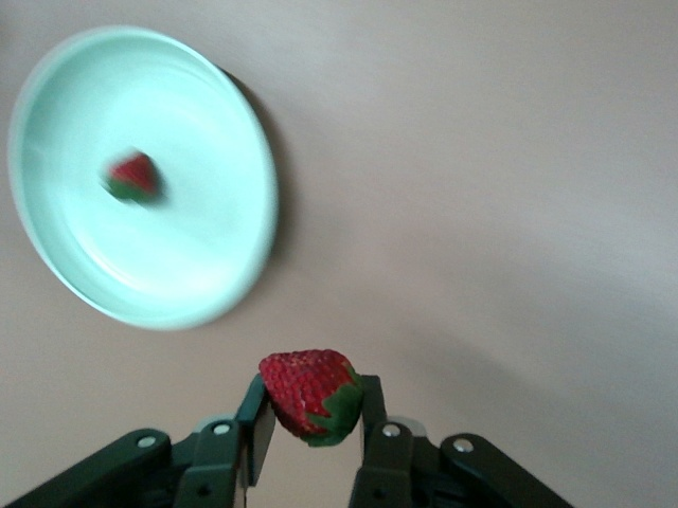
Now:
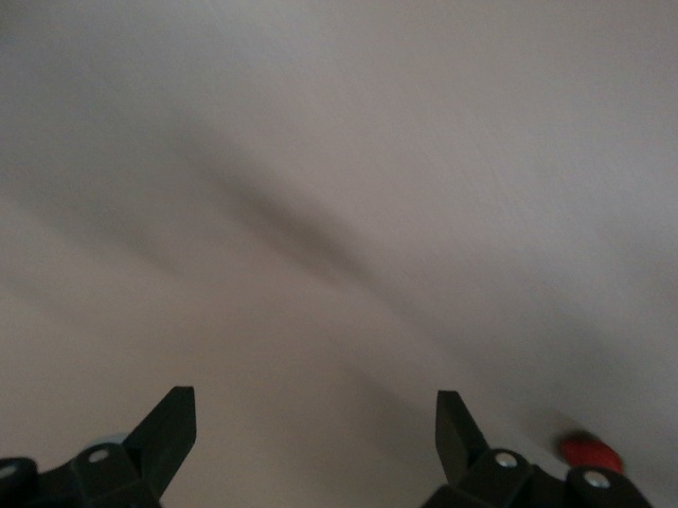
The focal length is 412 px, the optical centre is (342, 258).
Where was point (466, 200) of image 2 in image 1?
[657, 437]
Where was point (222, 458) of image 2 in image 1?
out of view
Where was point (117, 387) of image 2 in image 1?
out of view
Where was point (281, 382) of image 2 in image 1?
out of view
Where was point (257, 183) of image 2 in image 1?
[461, 417]
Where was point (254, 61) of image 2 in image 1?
[462, 328]
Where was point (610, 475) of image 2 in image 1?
on the gripper
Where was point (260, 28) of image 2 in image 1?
[468, 304]
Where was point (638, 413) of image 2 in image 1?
out of view
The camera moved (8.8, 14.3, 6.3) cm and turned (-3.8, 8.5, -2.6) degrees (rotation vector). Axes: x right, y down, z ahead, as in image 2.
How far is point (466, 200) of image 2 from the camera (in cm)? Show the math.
Match in image 1: (657, 437)
Lens distortion: small
With the camera's turn undone = (657, 437) rotated by (3.8, -8.5, 2.6) degrees = (557, 402)
Parallax in y = 402 - 200 = 202 px
Pixels from centre = 402 - 258 = 144 px
Depth = (focal length × move down - pixels from centre × move ahead) / parallax = (412 × 14.3 - 144 × 6.3) / 202 = (5891.6 - 907.2) / 202 = 4984.4 / 202 = 24.7 cm
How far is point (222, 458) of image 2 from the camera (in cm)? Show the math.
Match in image 1: out of view, so can't triangulate
Depth by eye ≈ 30.5 cm
